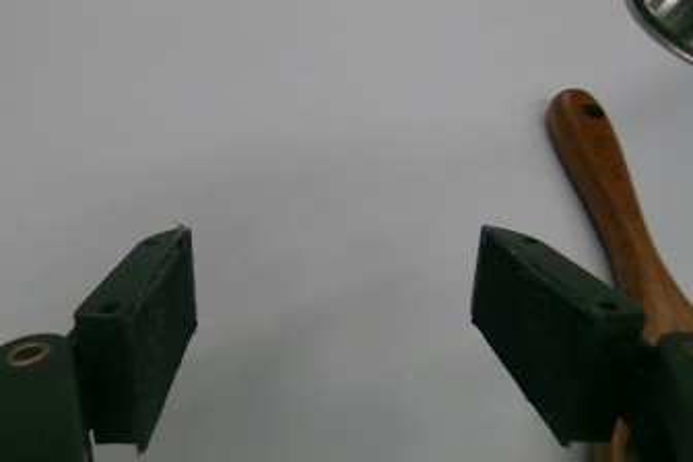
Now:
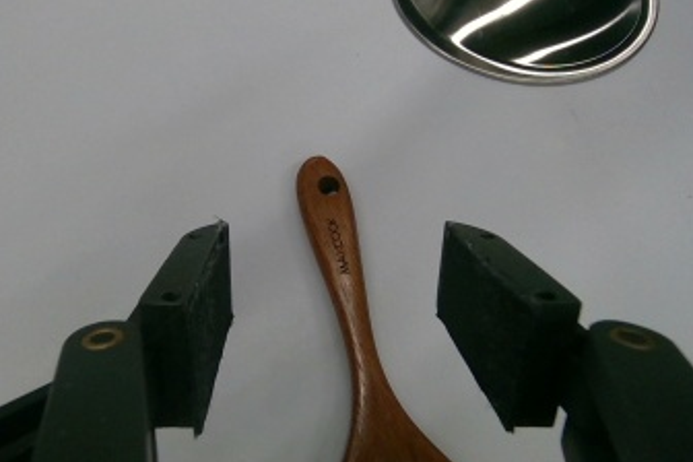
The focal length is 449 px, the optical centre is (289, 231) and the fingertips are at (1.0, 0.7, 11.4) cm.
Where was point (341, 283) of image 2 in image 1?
[613, 186]
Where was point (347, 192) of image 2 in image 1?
[608, 121]
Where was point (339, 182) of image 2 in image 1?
[601, 111]
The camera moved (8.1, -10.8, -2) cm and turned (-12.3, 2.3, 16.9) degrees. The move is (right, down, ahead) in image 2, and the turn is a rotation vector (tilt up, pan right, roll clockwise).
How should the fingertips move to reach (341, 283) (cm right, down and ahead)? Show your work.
Same point in image 1: (613, 186)
Lens distortion: small
Without the rotation = (613, 186) rotated by (12.3, -2.3, -16.9) degrees = (565, -7)
Shift in y = -7 - 283 = -290 px
Pixels from centre = -7 - 231 = -238 px
Depth = (focal length · move down - pixels from centre · move ahead) / shift = (449 · (-10.8) - (-238) · (-2)) / (-290) = (-4849.2 - 476) / (-290) = -5325.2 / (-290) = 18.4 cm
Right of the camera = (x - centre x) · depth / focal length = (341 - 289) · 18.4 / 449 = 2.1 cm
Down from the camera = (y - centre y) · depth / focal length = (283 - 231) · 18.4 / 449 = 2.1 cm
Offset = (right, down, depth) - fingertips = (2.1, 2.1, 18.4) - (1.0, 0.7, 11.4) = (1.1, 1.4, 7.0) cm
Between the fingers? no
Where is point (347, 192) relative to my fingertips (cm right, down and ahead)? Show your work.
Same point in image 1: (608, 121)
Lens distortion: small
Without the rotation = (608, 121) rotated by (12.3, -2.3, -16.9) degrees = (550, -79)
Shift in y = -79 - 192 = -271 px
Pixels from centre = -79 - 231 = -310 px
Depth = (focal length · move down - pixels from centre · move ahead) / shift = (449 · (-10.8) - (-310) · (-2)) / (-271) = (-4849.2 - 620) / (-271) = -5469.2 / (-271) = 20.2 cm
Right of the camera = (x - centre x) · depth / focal length = (347 - 289) · 20.2 / 449 = 2.6 cm
Down from the camera = (y - centre y) · depth / focal length = (192 - 231) · 20.2 / 449 = -1.8 cm
Offset = (right, down, depth) - fingertips = (2.6, -1.8, 20.2) - (1.0, 0.7, 11.4) = (1.6, -2.5, 8.8) cm
Between the fingers? no
